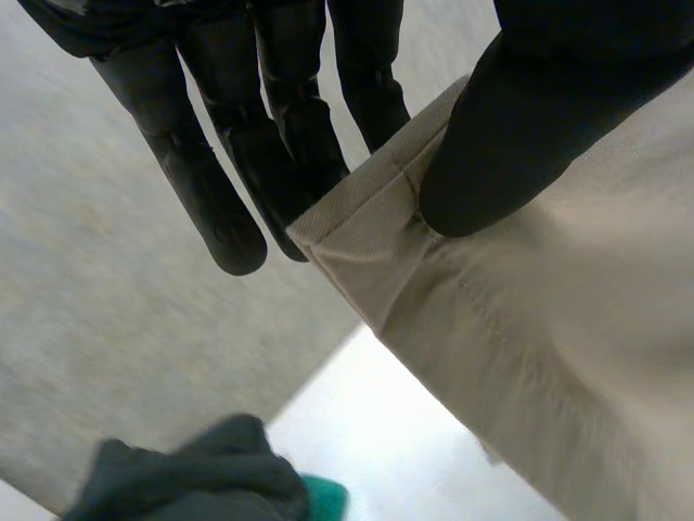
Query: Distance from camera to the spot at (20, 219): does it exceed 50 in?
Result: No.
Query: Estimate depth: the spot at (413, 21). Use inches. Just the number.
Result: 29.3
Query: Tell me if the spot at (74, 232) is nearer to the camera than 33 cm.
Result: No.
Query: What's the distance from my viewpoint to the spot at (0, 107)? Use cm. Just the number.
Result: 54.9
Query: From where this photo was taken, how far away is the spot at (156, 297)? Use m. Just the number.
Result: 0.623
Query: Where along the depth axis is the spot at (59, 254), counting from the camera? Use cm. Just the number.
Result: 57.8
